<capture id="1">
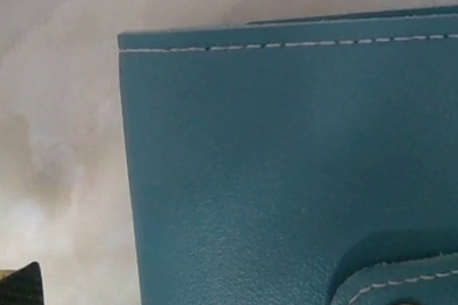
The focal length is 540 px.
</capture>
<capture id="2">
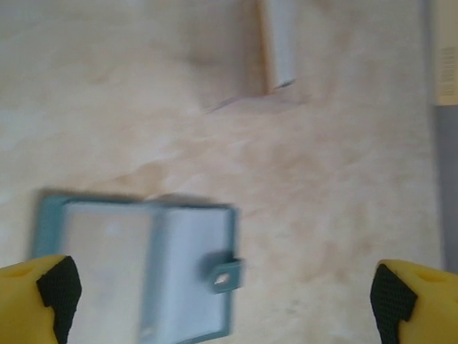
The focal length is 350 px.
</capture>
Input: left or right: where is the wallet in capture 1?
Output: right
